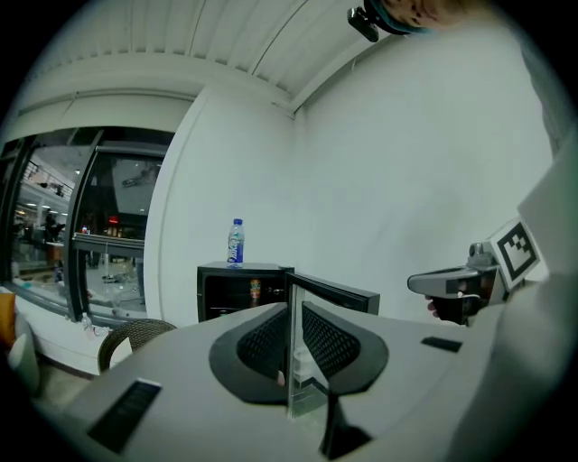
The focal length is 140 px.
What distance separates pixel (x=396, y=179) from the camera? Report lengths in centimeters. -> 56.0cm or so.
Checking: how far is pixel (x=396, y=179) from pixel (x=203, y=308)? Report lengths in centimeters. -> I'd say 103.4cm.
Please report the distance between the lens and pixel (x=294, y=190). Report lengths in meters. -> Maybe 1.156m.
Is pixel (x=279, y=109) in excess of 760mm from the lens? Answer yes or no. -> Yes
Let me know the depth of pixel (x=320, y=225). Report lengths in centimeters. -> The camera is 94.6cm from pixel (x=320, y=225).
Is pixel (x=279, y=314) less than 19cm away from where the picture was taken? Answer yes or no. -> Yes
